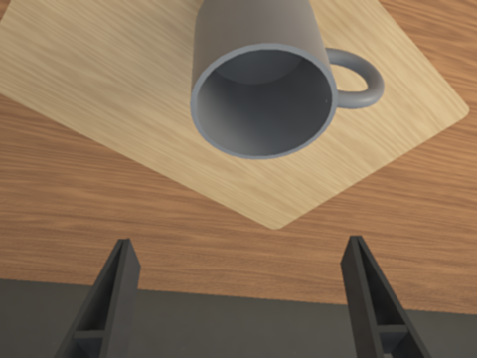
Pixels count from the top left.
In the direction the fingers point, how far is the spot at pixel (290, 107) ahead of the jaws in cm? Approximately 14.6 cm.
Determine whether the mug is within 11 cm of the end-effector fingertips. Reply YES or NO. NO.
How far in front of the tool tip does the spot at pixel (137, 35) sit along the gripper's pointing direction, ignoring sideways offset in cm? Approximately 18.2 cm.
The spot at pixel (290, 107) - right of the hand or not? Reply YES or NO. YES.
